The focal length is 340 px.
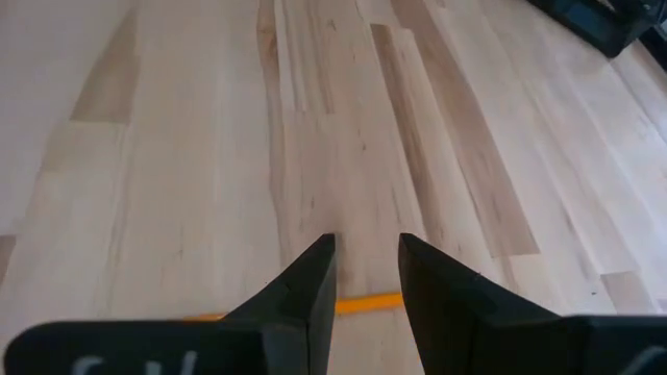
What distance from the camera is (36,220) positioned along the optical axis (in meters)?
0.164

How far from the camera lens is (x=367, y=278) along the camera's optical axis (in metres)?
0.194

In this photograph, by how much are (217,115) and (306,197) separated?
0.081 m

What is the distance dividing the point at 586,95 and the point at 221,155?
366 mm

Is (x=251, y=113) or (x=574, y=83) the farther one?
(x=574, y=83)

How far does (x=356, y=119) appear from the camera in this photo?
0.821 feet

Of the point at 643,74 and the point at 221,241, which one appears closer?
the point at 221,241

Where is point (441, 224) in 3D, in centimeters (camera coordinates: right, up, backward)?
(6.6, -2.5, -22.5)

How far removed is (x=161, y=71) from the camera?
225mm

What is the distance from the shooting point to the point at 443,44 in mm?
326

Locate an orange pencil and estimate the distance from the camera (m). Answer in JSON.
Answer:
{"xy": [364, 303], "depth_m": 0.185}

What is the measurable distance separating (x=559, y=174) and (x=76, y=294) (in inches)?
13.15

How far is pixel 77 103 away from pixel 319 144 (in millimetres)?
147

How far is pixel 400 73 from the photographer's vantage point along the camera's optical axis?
0.288 meters

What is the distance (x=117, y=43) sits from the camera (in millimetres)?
227

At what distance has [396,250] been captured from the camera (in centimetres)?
20.7

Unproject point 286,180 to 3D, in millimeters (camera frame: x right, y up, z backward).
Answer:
(-35, 4, -211)

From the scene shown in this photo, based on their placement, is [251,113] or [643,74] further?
[643,74]
